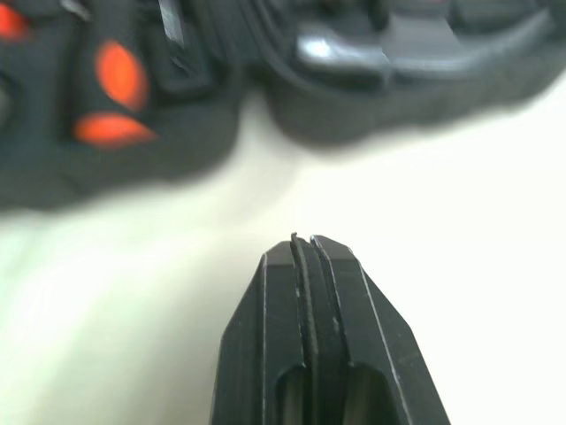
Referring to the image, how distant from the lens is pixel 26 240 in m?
0.122

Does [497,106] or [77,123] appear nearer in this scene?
[77,123]

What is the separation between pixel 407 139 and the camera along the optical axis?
147 millimetres

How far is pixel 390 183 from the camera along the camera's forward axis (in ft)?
0.443

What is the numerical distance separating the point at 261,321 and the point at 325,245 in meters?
0.028

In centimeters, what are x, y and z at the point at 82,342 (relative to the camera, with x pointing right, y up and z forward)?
(-6.0, -3.8, 10.2)

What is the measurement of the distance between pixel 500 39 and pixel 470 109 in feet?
0.115

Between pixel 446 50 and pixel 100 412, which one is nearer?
pixel 100 412

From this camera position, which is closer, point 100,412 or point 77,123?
point 100,412

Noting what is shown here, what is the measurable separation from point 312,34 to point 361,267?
0.123m

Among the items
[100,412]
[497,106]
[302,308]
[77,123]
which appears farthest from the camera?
[497,106]

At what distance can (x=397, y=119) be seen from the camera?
141 millimetres

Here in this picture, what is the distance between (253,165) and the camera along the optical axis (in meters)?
0.140

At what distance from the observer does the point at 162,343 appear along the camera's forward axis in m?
0.100

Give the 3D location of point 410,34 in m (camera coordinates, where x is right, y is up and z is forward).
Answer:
(0.057, 0.080, 0.152)

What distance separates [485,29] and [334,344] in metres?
0.170

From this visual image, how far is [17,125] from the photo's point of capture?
120 millimetres

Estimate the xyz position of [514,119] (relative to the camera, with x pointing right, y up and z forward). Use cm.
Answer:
(10.5, 4.3, 15.4)

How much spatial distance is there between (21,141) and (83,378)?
8.2 cm

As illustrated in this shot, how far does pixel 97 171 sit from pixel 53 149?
0.054ft

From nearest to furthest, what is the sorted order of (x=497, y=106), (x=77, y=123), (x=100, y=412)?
(x=100, y=412), (x=77, y=123), (x=497, y=106)

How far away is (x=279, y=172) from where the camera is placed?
13.8 centimetres

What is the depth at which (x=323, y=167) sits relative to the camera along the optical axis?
139mm
